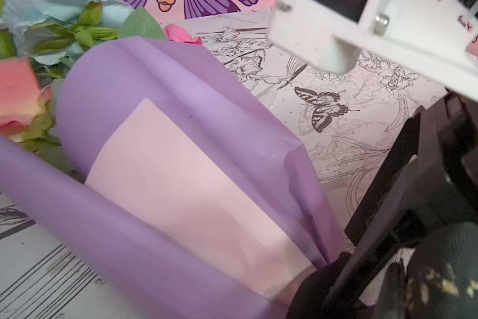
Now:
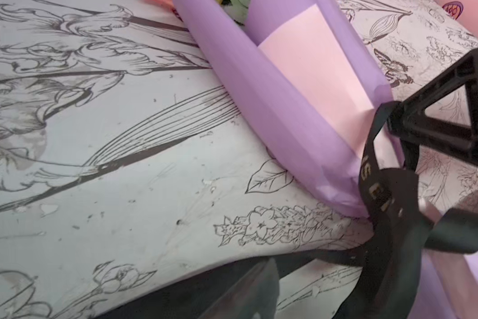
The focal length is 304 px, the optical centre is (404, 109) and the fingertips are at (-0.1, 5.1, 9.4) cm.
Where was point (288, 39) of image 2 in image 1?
[124, 156]
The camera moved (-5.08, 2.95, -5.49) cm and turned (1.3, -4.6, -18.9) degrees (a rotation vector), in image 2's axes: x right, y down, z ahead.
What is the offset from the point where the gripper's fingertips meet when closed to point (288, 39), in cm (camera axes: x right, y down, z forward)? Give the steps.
In image 1: (124, 156)
Lens distortion: small
With the camera's turn undone = (124, 156) rotated by (-1.3, 4.6, 18.9) degrees = (165, 76)
Disparity in x = 165 − 288 = -123 px
Pixels from centre = 165 − 404 = -239 px
Depth = (focal length × move right − pixels from centre × move ahead) ÷ disparity = (304 × (-5.08) − (-239) × (-5.49)) ÷ (-123) = (-1544.32 − 1312.11) ÷ (-123) = -2856.43 ÷ (-123) = 23.2 cm
Right of the camera ≈ -8.8 cm
Down from the camera ≈ -5.0 cm
From the fingertips = (right, down, depth) − fingertips = (-8.8, -5.0, 23.2) − (-0.1, 5.1, 9.4) = (-8.7, -10.1, 13.8) cm
Between the fingers? no
